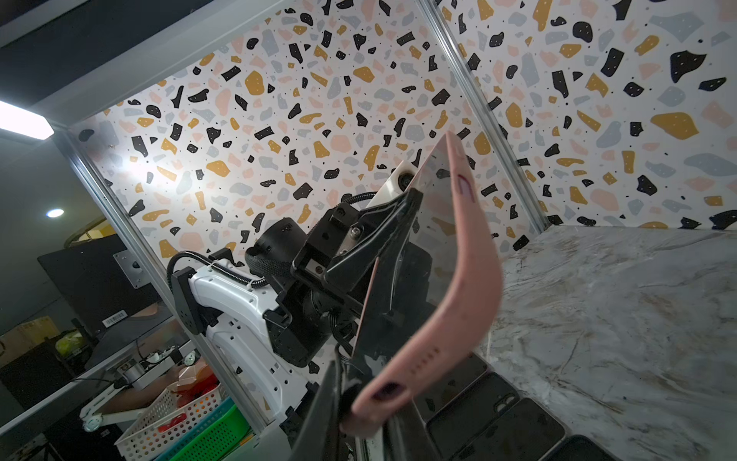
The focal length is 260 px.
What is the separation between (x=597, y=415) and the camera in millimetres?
320

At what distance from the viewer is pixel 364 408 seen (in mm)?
68

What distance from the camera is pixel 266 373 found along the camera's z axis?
429mm

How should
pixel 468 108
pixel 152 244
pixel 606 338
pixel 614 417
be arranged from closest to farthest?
pixel 614 417 < pixel 606 338 < pixel 152 244 < pixel 468 108

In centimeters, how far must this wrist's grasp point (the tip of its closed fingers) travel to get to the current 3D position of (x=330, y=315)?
14.5

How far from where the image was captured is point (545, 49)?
56.8 centimetres

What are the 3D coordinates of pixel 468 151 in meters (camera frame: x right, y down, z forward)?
(0.334, -0.227, 0.818)

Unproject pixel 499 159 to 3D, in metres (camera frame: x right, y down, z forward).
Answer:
(0.435, -0.203, 0.819)

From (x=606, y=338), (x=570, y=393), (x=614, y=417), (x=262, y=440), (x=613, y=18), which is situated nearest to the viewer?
(x=614, y=417)

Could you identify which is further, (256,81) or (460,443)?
(256,81)

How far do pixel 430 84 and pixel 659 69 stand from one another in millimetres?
499

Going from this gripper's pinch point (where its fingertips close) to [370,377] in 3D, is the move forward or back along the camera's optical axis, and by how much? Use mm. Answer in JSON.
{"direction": "back", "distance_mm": 17}

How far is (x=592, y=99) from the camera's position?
1.766 ft

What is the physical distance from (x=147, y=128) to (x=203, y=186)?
21.2 centimetres

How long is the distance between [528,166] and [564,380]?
0.584 meters

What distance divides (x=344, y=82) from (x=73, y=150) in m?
0.741

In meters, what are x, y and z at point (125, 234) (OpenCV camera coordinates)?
(-0.631, 0.016, 0.688)

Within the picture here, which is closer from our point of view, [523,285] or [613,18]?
[613,18]

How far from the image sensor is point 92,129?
27.67 inches

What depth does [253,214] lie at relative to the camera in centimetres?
76.0

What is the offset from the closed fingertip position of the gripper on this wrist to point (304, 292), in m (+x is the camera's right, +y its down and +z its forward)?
(-0.062, 0.014, 0.182)

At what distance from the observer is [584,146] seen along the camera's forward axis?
60.1cm

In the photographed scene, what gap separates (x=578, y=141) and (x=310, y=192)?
691 mm

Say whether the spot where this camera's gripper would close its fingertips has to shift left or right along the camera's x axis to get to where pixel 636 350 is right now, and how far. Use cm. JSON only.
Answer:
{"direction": "right", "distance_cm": 38.0}

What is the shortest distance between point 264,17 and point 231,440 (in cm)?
111.7

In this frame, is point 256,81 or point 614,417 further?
point 256,81

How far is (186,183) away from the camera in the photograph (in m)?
0.736
